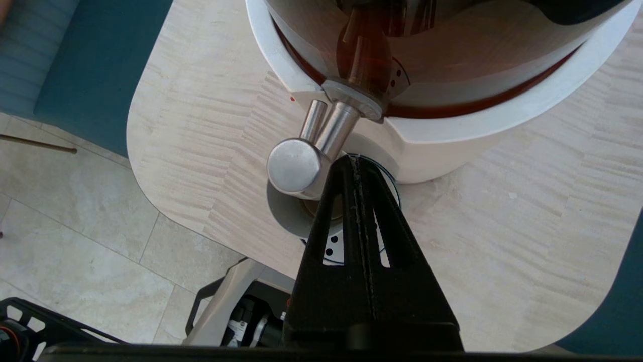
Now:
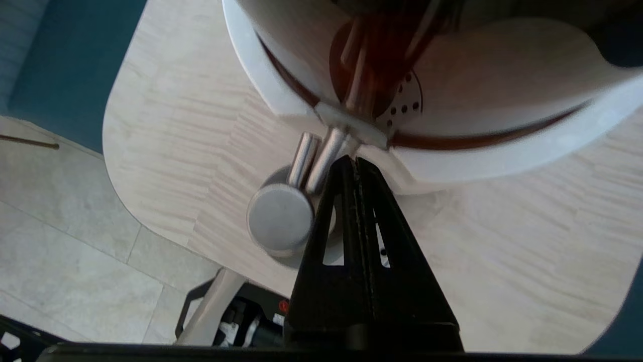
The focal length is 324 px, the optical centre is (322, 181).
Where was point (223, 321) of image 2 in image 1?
[232, 318]
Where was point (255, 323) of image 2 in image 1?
[263, 321]
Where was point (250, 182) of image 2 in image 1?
[262, 172]
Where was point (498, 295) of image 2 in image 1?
[494, 277]
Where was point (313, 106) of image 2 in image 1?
[320, 84]
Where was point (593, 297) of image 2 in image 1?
[584, 278]
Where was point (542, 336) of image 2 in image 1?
[536, 316]
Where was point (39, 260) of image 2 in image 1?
[55, 260]
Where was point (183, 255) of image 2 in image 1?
[194, 256]
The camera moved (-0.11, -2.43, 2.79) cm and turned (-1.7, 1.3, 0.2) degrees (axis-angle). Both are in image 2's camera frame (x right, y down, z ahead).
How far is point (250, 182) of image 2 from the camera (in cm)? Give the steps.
Match in image 1: (262, 172)
Lens distortion: small
Corrected for the turn = (262, 172) rotated by (1.7, -1.3, -0.2) degrees = (254, 163)
Disparity in y = 163 − 182 = -19 px
Pixels from centre = 163 − 181 = -18 px
Depth = (focal length × move down − pixels from centre × move ahead) / disparity = (324 × (-2.43) − (-18) × 2.79) / (-19) = (-787.32 − (-50.22)) / (-19) = -737.1 / (-19) = 38.8 cm
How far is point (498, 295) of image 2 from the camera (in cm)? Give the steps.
Match in image 1: (494, 277)
Lens distortion: small
Corrected for the turn = (494, 277) rotated by (1.7, -1.3, -0.2) degrees = (484, 265)
Disparity in y = 265 − 295 = -30 px
Pixels from centre = 265 − 181 = 84 px
Depth = (focal length × move down − pixels from centre × move ahead) / disparity = (324 × (-2.43) − 84 × 2.79) / (-30) = (-787.32 − 234.36) / (-30) = -1021.68 / (-30) = 34.1 cm
